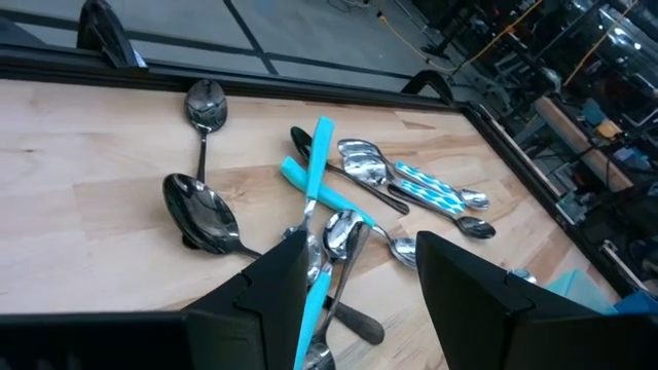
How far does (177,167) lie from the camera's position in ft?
0.862

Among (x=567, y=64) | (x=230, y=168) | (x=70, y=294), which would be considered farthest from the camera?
(x=567, y=64)

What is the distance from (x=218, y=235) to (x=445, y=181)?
37.7 centimetres

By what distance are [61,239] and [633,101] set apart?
4.784m

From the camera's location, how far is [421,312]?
1.026ft

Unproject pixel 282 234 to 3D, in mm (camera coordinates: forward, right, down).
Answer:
(276, -41, 38)

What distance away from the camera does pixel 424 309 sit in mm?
317

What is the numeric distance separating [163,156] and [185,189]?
0.061 metres

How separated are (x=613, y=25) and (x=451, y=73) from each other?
66.90 inches

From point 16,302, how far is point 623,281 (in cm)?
84.6

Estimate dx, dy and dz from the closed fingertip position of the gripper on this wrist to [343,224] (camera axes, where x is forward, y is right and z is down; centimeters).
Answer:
(19.8, 0.0, 1.4)

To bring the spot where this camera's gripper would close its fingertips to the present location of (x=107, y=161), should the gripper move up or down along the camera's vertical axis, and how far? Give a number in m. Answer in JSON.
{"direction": "up", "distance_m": 0.038}

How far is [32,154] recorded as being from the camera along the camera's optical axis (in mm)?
210

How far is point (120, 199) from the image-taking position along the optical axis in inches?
8.79

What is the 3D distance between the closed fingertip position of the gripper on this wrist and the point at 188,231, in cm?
15.2

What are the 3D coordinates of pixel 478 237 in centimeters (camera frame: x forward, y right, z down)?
(43.6, 19.2, 6.5)

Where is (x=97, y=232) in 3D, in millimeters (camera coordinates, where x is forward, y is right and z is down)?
(204, -145, 27)

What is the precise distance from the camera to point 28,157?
8.15 inches

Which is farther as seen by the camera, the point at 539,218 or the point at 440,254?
the point at 539,218

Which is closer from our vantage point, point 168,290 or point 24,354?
point 24,354

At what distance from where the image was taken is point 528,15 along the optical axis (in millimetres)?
3784

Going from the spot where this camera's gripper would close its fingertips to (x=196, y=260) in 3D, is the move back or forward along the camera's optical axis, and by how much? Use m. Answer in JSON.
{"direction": "forward", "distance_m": 0.118}

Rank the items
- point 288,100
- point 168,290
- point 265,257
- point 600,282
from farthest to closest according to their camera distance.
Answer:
1. point 600,282
2. point 288,100
3. point 168,290
4. point 265,257

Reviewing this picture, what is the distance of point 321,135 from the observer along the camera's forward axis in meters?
0.351

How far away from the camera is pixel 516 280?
2.79 inches

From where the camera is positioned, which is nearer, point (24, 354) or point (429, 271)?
point (24, 354)

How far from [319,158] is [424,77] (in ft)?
1.541
